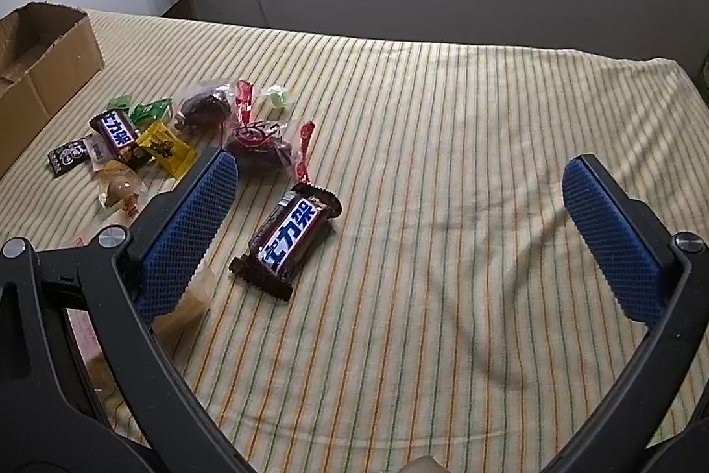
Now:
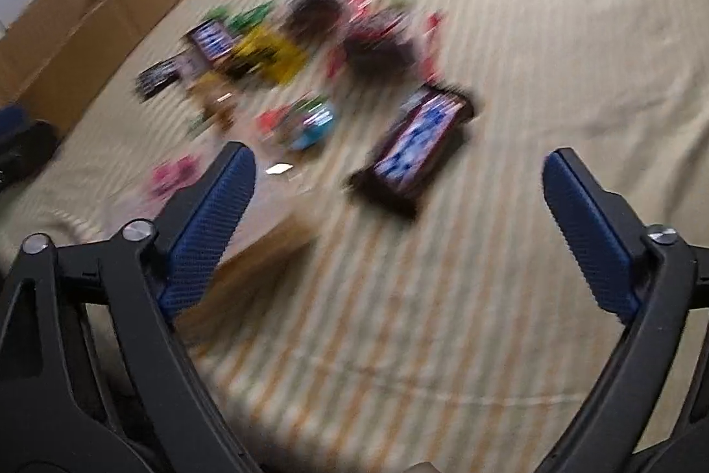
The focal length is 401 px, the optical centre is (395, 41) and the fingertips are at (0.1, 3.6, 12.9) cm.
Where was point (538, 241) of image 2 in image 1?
[391, 318]
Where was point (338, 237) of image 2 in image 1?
[226, 311]
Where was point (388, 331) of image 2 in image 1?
[272, 387]
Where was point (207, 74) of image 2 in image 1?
[111, 161]
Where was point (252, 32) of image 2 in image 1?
[151, 126]
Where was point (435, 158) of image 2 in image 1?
[304, 248]
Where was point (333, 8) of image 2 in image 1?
[222, 111]
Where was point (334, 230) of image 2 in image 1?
[222, 305]
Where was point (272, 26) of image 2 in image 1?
[168, 122]
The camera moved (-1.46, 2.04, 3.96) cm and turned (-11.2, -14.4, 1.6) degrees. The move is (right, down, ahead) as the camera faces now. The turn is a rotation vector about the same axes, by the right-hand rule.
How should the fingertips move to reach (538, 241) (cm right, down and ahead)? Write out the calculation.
Same point in image 1: (391, 318)
Lens distortion: too large to triangulate
Depth: about 15.4 cm
Right of the camera: about 6.3 cm
Down from the camera: about 8.9 cm
From the fingertips = (right, down, depth) - fingertips = (6.3, 8.9, 15.4) - (0.1, 3.6, 12.9) = (6.2, 5.3, 2.5) cm
Between the fingers? no
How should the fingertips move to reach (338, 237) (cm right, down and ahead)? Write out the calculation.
Same point in image 1: (226, 311)
Lens distortion: too large to triangulate
Depth: about 17.3 cm
Right of the camera: about -2.7 cm
Down from the camera: about 9.3 cm
From the fingertips = (right, down, depth) - fingertips = (-2.7, 9.3, 17.3) - (0.1, 3.6, 12.9) = (-2.8, 5.7, 4.4) cm
Between the fingers? no
